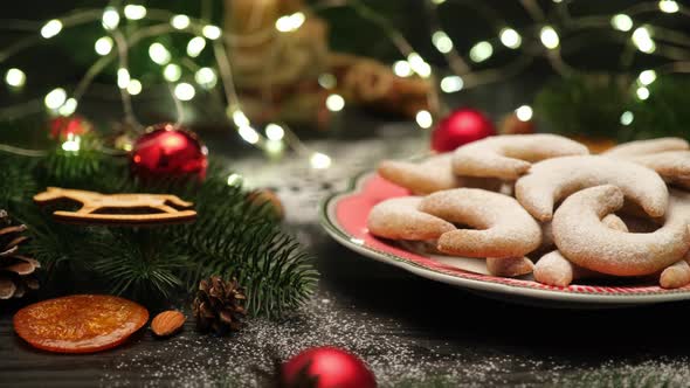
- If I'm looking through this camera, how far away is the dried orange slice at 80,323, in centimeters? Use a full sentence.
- Relative to the camera, the dried orange slice at 80,323 sits at a depth of 52.3cm.
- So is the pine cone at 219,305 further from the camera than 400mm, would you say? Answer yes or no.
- yes
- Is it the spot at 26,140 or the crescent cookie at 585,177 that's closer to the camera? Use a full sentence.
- When the spot at 26,140 and the crescent cookie at 585,177 are compared by distance to the camera, the closer is the crescent cookie at 585,177.
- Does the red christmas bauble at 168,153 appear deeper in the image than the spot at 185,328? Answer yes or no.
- yes
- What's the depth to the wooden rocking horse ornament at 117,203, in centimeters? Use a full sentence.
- The wooden rocking horse ornament at 117,203 appears at a camera distance of 56.4cm.
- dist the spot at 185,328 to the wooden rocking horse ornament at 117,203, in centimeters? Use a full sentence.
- The segment joining the spot at 185,328 and the wooden rocking horse ornament at 117,203 has a length of 6.7cm.
